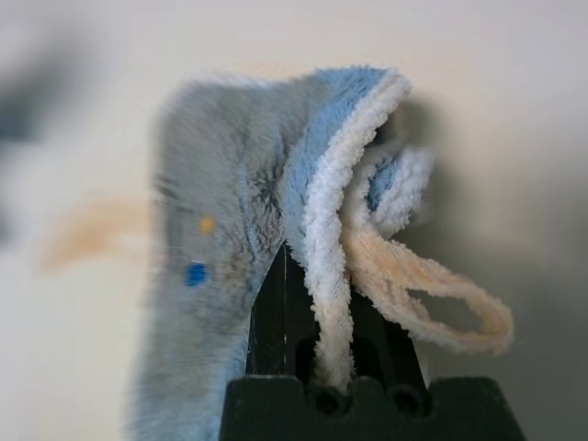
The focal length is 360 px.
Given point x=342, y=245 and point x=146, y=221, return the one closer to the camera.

point x=342, y=245

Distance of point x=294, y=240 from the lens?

0.098 metres

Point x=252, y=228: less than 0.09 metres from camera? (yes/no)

no

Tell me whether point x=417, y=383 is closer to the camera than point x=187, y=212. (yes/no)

yes

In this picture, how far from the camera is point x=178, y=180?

0.178 metres

